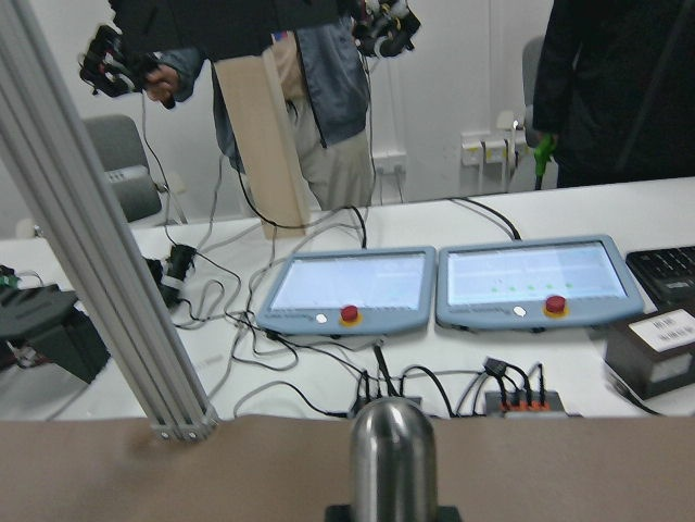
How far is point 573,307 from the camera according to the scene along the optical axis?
74.2 cm

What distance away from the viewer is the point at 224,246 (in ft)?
3.782

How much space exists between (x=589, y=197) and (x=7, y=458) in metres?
1.096

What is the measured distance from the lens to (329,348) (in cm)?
80.4

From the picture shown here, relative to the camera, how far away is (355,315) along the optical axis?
2.628ft

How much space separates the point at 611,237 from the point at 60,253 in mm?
892

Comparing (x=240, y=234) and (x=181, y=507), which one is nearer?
(x=181, y=507)

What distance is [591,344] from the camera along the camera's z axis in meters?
0.721

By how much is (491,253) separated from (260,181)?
49.7 cm

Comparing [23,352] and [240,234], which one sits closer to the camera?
[23,352]

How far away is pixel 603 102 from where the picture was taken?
1115 millimetres

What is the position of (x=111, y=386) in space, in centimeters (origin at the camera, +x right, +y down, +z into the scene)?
(-38.9, 20.8, 82.2)

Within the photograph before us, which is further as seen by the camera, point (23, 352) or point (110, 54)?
point (110, 54)

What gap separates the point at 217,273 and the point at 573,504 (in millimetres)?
802

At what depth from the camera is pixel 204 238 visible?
1.199 meters

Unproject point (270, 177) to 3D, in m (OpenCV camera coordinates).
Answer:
(-0.164, -0.171, 1.055)

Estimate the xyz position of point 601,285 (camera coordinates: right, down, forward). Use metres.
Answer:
(0.391, 0.040, 0.779)

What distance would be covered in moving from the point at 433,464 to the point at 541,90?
120.9 centimetres

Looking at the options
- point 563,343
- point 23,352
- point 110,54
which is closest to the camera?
point 563,343

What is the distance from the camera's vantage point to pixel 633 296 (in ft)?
2.415

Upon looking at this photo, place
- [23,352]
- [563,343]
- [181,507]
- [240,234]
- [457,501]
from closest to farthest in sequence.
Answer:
[457,501]
[181,507]
[563,343]
[23,352]
[240,234]

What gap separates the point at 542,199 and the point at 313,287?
54.8 centimetres

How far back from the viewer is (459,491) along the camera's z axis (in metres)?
0.466
